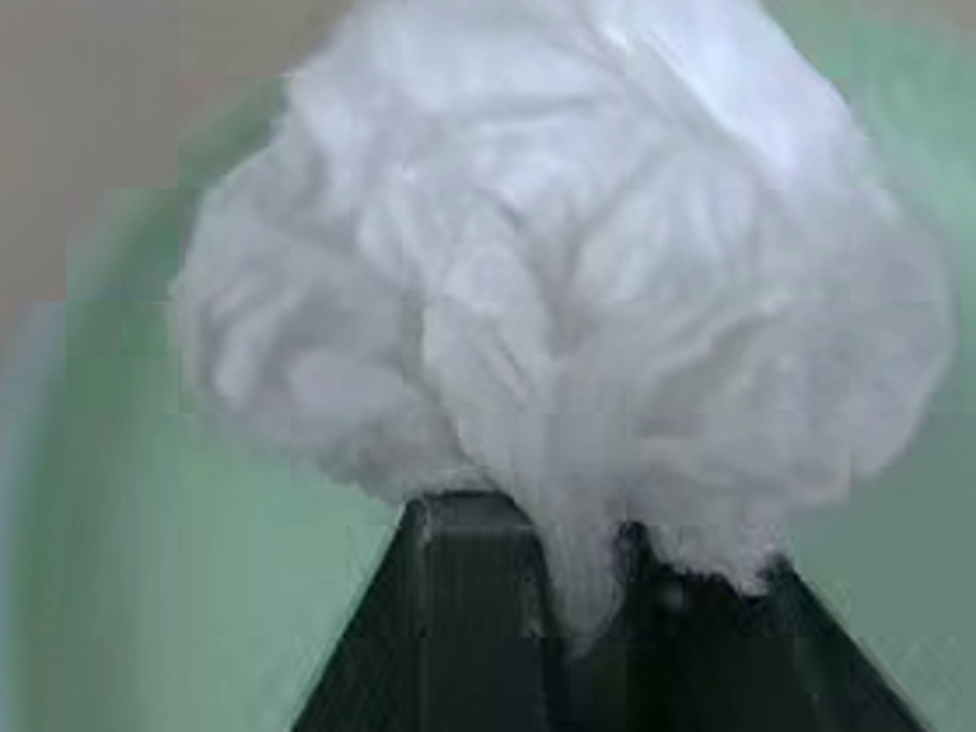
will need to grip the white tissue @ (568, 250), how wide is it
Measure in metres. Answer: 0.044 metres.
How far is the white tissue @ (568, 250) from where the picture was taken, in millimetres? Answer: 90 millimetres.
